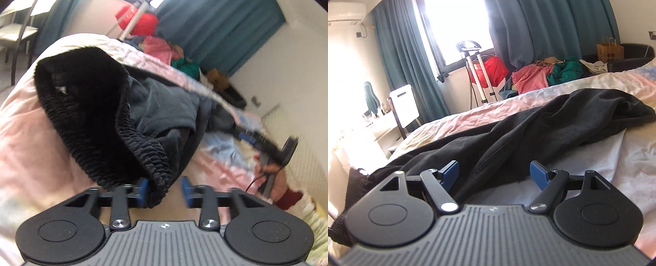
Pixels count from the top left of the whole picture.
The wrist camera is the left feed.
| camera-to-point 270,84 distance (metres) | 1.56 |
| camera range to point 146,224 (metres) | 0.06 |
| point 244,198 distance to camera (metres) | 0.09 |
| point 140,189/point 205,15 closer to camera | point 140,189 |
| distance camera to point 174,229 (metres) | 0.06 |
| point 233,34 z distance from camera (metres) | 1.44 |
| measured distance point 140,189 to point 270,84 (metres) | 2.17 |
